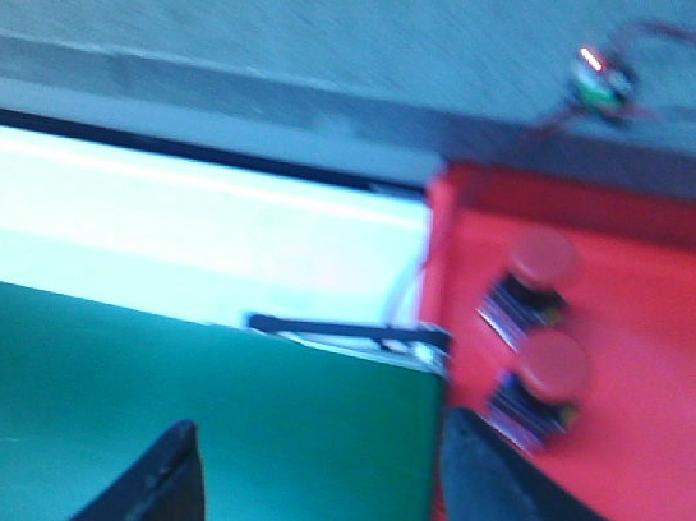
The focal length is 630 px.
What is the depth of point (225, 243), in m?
0.443
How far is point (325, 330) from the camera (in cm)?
33.9
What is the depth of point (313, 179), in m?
0.480
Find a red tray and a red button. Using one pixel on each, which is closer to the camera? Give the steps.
Red tray: pixel (644, 453), depth ≈ 36.4 cm
Red button: pixel (553, 363), depth ≈ 31.1 cm
Depths: 31.1 < 36.4
Answer: red button
